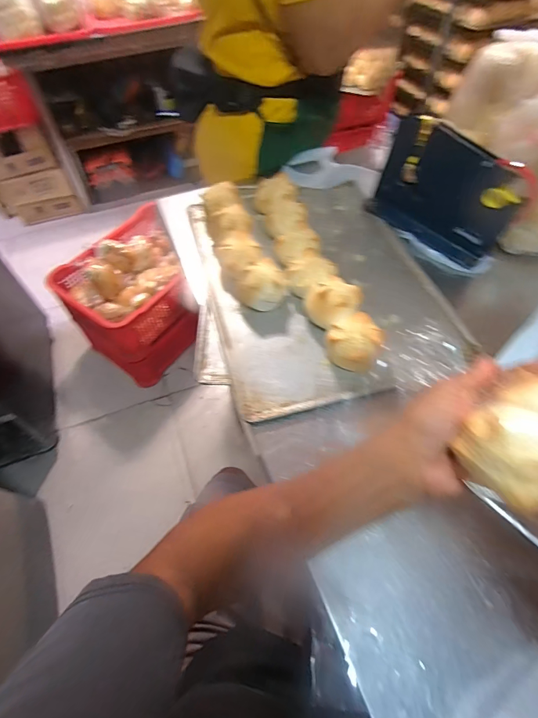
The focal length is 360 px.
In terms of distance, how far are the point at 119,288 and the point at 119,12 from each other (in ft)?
3.250

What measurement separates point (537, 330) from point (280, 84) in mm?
579

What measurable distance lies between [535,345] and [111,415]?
3.647 ft

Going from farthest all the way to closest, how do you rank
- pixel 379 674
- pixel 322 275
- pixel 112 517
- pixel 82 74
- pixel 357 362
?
pixel 82 74
pixel 112 517
pixel 322 275
pixel 357 362
pixel 379 674

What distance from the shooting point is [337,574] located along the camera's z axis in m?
0.361

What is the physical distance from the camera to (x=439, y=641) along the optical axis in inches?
13.39

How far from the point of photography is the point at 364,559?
370 mm

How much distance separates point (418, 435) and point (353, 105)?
1659 millimetres

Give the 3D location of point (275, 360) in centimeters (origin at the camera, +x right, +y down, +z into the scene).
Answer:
(0.7, 0.0, 48.8)

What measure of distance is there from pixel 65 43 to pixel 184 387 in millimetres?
1385

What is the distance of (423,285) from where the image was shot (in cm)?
55.5

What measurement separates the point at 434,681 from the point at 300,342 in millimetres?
357

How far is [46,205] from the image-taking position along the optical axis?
5.492 ft

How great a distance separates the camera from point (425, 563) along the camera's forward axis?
14.68 inches

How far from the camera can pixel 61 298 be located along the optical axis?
1079 mm

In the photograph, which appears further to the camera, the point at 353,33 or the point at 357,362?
the point at 353,33

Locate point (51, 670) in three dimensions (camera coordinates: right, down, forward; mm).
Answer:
(-127, 181, 207)

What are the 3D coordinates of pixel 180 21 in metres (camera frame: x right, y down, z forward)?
(-0.325, -1.240, 1.230)

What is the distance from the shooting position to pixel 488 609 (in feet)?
1.153

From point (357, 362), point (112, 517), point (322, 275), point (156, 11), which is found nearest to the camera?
point (357, 362)

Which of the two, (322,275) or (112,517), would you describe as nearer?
(322,275)

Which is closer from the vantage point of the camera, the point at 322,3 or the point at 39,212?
the point at 322,3

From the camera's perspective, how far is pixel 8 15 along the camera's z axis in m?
1.056
